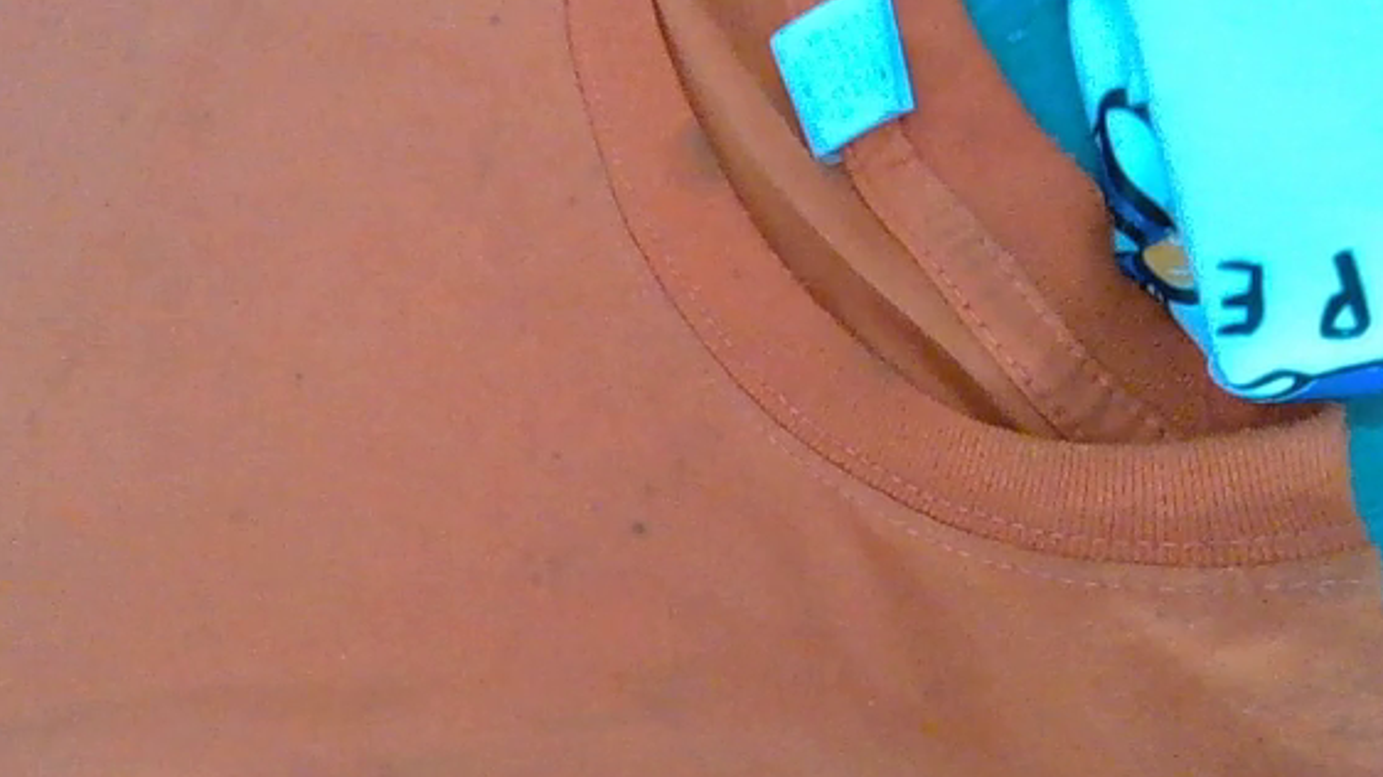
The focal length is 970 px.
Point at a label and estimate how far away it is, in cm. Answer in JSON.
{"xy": [842, 67], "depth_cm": 16.4}
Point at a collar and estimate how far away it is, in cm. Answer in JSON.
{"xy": [978, 490], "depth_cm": 15.8}
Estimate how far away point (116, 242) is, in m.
0.243
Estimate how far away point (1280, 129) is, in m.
0.113
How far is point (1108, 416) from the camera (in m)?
0.151
